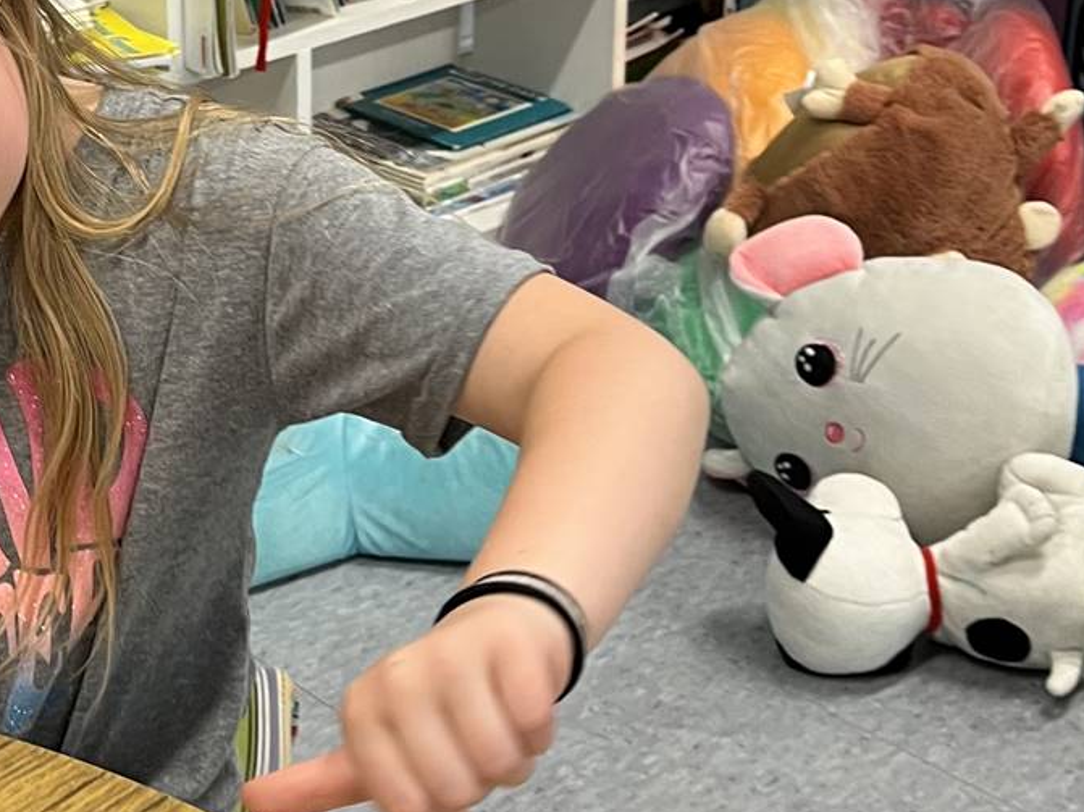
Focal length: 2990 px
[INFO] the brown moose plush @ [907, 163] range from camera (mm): 2232
